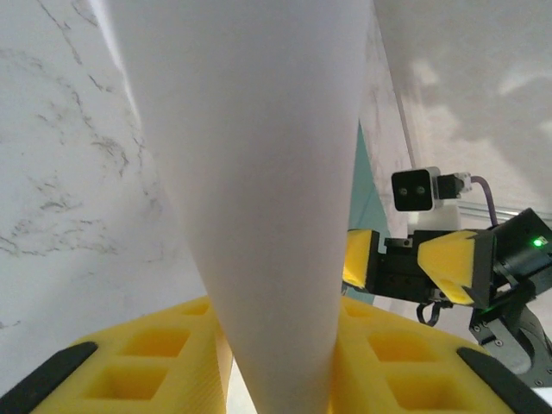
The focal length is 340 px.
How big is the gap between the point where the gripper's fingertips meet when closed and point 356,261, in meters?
0.237

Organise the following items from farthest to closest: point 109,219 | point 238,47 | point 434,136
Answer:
point 434,136 → point 109,219 → point 238,47

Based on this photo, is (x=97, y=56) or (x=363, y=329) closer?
(x=363, y=329)

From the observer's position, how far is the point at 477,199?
2.856 feet

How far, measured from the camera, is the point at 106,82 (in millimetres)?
184

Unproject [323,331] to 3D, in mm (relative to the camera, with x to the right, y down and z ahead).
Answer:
(9, 24, 63)

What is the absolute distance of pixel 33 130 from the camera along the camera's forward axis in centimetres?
15.9

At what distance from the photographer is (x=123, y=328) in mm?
70

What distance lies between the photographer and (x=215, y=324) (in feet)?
0.242

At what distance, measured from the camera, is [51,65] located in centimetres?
16.1

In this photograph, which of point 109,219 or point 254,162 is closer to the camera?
point 254,162

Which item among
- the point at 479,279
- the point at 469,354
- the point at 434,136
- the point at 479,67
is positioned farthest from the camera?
the point at 434,136

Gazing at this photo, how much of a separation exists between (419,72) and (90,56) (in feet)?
1.782

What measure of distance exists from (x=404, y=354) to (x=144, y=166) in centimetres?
18.8

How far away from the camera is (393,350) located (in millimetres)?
70

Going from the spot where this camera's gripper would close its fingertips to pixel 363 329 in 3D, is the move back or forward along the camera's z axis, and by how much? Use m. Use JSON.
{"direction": "back", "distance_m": 0.025}

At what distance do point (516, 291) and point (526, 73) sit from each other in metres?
0.347

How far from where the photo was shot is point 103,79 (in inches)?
7.18

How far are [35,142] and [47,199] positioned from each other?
0.029 m

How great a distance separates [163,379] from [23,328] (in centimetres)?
16.2

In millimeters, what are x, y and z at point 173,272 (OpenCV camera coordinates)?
(-74, 49, 246)

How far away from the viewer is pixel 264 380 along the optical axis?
6.9 centimetres

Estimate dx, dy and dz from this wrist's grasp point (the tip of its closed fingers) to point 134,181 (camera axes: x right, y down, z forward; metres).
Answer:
(-0.088, -0.044, 0.113)

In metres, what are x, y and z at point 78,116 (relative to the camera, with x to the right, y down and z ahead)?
(-0.103, -0.046, 0.175)

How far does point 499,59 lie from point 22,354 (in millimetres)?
627

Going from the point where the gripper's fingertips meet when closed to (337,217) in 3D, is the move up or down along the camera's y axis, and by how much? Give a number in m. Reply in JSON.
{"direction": "up", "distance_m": 0.028}

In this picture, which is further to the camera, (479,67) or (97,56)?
(479,67)
